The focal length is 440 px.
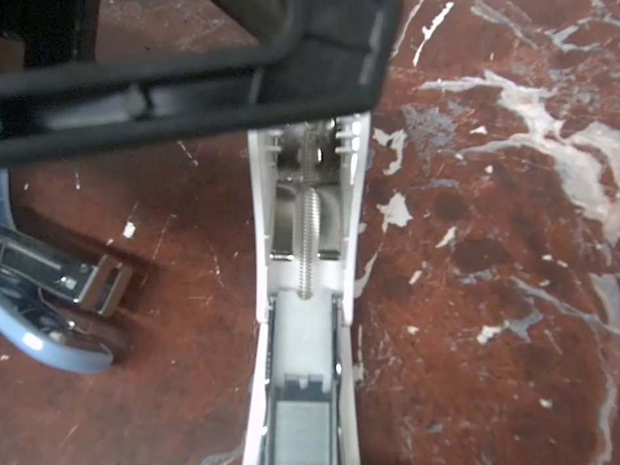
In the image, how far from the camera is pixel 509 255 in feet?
0.412

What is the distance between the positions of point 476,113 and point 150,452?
0.134 meters

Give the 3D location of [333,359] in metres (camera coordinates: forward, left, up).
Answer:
(0.100, -0.005, -0.027)

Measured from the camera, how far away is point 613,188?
0.132m

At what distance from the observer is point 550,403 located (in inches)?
4.28

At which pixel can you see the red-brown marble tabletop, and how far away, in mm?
[532, 327], 117 mm

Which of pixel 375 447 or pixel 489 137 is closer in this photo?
pixel 375 447

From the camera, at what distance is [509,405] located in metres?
0.109

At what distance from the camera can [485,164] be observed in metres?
0.139

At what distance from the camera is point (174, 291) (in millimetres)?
129

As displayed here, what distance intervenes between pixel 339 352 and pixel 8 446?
0.092 meters

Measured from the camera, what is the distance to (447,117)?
0.484 ft

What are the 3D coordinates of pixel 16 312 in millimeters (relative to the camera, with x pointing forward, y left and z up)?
(109, 74, -19)

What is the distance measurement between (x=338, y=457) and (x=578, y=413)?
0.060 m

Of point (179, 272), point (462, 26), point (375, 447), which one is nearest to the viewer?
point (375, 447)

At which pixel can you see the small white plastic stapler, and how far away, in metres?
[311,232], 0.104 metres

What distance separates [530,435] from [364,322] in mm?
46

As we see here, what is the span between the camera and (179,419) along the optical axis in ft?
0.372

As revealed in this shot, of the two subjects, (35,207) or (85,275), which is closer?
(85,275)
